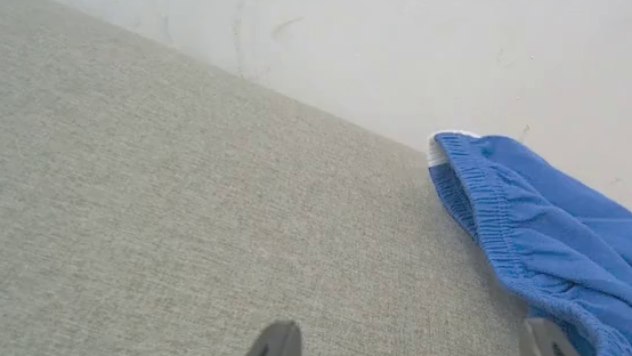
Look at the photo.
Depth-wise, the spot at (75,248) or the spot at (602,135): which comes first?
The spot at (75,248).
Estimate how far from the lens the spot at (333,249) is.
0.25 m.
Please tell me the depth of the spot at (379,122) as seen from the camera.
0.54 m.
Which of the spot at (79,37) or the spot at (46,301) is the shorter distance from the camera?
The spot at (46,301).
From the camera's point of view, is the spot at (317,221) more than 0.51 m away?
No.
